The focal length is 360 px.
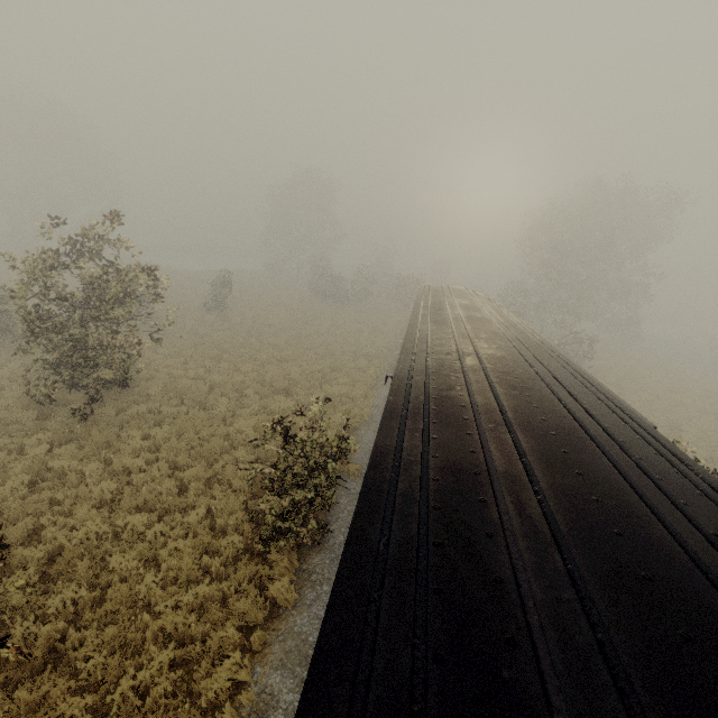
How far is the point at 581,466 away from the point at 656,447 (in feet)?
5.19

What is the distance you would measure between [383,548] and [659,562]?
1.67 meters

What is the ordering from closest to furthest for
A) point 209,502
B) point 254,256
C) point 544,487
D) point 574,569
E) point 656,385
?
point 574,569
point 544,487
point 209,502
point 656,385
point 254,256

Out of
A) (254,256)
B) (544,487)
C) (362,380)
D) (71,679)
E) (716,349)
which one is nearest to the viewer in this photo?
(544,487)

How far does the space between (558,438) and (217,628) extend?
7053mm

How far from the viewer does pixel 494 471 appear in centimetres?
290

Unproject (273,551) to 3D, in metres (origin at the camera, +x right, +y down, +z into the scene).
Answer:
(-1.89, 4.25, 7.93)

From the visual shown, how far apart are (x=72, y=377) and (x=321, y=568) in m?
10.2

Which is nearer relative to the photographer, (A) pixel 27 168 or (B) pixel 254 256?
(A) pixel 27 168

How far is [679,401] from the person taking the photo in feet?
70.3

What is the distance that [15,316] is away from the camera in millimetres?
17094

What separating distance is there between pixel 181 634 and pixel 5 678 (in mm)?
2392

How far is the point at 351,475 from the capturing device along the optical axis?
10664mm

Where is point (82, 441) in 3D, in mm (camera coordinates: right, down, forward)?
(-8305, 2476, 10781)

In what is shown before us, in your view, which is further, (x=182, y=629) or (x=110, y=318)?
(x=110, y=318)

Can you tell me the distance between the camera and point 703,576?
2.13 metres

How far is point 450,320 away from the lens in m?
8.88

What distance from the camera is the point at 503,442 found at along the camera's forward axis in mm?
3385

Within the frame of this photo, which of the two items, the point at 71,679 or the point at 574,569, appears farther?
the point at 71,679

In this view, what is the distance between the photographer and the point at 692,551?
2.28 m

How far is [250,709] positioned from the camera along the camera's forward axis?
5.42m

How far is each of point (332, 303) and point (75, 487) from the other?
99.7 ft

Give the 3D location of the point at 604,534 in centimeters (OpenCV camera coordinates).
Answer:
(159, 114, 233)
